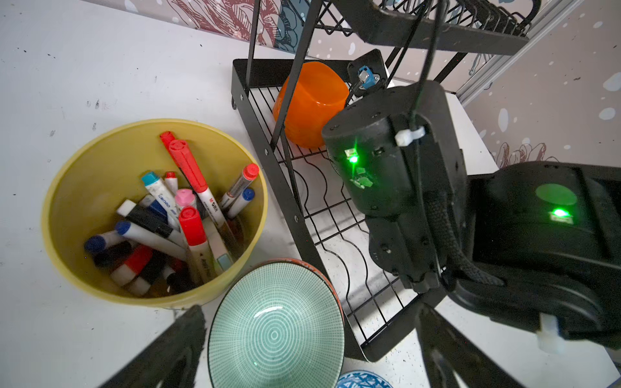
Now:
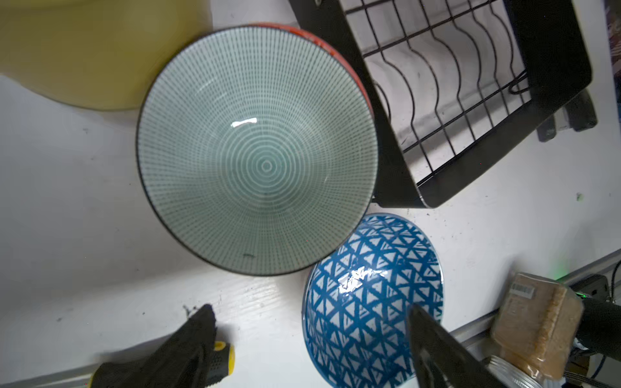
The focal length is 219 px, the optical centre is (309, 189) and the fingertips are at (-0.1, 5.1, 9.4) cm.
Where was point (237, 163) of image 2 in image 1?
[255, 334]
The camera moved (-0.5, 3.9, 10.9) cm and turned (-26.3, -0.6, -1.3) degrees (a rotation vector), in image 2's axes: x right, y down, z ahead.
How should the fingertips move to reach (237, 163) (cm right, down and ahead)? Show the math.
Same point in image 1: (255, 334)
Lens distortion: small, but non-square pixels can throw off triangulation
Estimated depth ≈ 14.1 cm
Right of the camera ≈ -4.6 cm
Down from the camera ≈ -1.5 cm
From the fingertips = (right, down, depth) - fingertips = (-4.6, -1.5, 14.1) - (-0.1, 5.1, 9.4) = (-4.5, -6.6, 4.7) cm
Would closing now pinch that exact spot? no
